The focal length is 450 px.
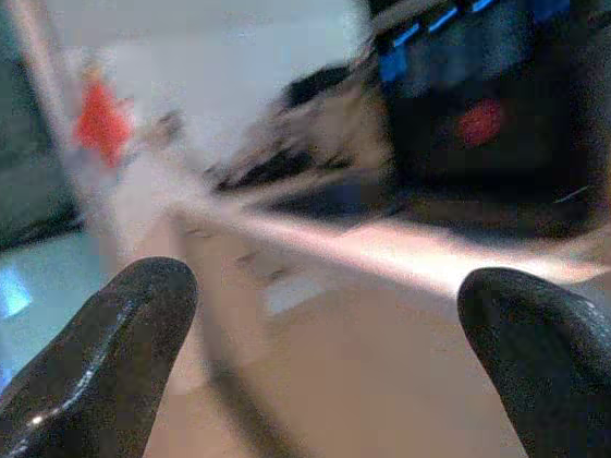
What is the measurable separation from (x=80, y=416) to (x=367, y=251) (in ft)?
1.749

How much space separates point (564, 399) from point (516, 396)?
13mm

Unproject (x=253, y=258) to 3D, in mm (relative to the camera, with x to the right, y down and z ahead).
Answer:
(-104, 61, 884)

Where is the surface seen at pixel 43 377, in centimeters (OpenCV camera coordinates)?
(-3.6, 2.0, 5.9)

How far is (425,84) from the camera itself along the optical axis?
1.856ft

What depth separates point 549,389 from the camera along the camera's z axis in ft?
0.239

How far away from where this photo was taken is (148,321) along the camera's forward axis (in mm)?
76

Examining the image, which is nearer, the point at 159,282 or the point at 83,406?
the point at 83,406

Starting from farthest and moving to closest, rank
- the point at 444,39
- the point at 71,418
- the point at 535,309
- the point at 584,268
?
the point at 444,39 > the point at 584,268 > the point at 535,309 > the point at 71,418

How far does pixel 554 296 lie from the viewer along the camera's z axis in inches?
3.03

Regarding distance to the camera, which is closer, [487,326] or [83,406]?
[83,406]

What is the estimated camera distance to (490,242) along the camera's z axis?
50.8 centimetres

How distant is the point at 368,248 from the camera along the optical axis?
0.593 metres

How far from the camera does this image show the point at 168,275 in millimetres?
87

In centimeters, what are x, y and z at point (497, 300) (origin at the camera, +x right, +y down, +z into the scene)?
(3.8, 1.4, 8.9)

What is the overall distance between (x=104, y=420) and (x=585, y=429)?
0.070m

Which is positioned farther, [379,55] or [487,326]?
[379,55]

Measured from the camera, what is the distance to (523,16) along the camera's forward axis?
1.387ft

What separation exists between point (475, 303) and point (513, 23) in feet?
1.418

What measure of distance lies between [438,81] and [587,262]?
27.0cm

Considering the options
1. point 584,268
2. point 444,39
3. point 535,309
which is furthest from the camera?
point 444,39

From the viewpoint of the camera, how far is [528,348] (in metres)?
0.078

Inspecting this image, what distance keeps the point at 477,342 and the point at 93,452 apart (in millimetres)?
77
